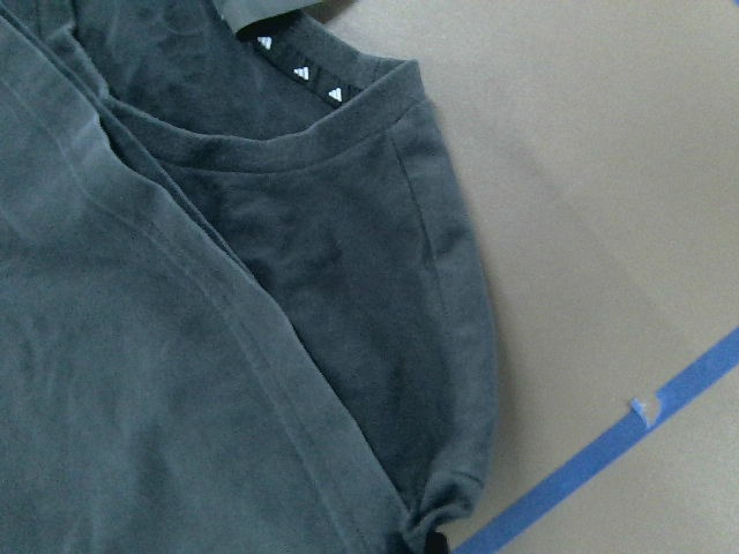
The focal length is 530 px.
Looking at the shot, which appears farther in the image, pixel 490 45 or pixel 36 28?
pixel 36 28

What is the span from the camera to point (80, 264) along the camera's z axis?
0.232 meters

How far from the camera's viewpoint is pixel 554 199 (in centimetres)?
20.2

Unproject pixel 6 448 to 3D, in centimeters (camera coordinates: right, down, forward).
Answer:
(-15.9, 7.6, 23.2)

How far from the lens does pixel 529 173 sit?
20.4cm

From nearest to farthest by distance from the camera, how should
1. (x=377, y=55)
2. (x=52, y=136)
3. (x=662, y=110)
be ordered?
(x=662, y=110) < (x=377, y=55) < (x=52, y=136)

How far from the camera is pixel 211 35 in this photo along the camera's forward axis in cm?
23.9

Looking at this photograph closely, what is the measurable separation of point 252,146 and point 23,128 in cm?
11.0

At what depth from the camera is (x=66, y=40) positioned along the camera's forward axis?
247 mm

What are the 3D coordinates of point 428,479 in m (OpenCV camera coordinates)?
(0.019, 0.068, 0.178)

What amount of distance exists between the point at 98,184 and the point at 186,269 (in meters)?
0.053

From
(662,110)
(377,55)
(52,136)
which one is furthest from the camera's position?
(52,136)

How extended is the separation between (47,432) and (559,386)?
214 mm

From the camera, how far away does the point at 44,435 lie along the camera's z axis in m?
0.230

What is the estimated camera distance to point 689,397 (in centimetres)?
19.1

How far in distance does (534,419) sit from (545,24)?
0.494ft

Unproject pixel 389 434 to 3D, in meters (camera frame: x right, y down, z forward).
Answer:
(0.007, 0.059, 0.198)

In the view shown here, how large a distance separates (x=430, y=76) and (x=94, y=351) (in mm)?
182

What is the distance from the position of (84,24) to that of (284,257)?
0.497ft

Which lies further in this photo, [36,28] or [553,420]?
[36,28]

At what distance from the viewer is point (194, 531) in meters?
0.204

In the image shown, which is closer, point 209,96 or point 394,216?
point 394,216

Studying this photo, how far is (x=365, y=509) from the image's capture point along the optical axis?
0.182 metres
